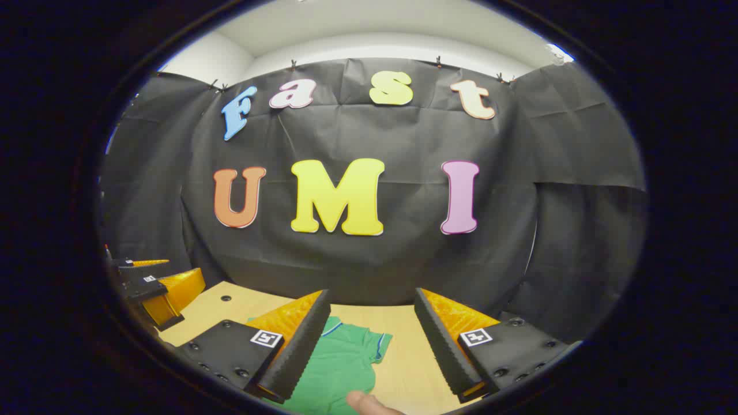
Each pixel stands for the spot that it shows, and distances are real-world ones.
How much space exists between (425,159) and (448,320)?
0.681 meters

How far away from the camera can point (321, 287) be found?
68.0 centimetres

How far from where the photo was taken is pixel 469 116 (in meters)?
0.659

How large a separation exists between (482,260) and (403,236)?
0.397m

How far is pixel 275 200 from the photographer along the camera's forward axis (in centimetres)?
65.8

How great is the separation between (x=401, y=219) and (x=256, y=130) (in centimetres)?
77.3

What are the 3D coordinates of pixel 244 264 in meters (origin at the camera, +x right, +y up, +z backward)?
(-0.555, -0.265, -0.651)

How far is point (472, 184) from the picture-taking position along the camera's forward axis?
650mm

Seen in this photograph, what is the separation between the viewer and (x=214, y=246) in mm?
628

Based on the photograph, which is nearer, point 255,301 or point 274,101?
point 255,301

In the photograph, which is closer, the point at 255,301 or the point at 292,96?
the point at 255,301

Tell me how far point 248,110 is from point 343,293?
1.076m

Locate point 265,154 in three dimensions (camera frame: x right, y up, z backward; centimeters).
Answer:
(-44.2, 27.5, -65.7)

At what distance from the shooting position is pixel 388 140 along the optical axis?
2.213 feet

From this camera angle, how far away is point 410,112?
67.6 cm

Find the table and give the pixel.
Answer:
(403,369)

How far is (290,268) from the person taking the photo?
2.188 ft

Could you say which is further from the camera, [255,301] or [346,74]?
[346,74]
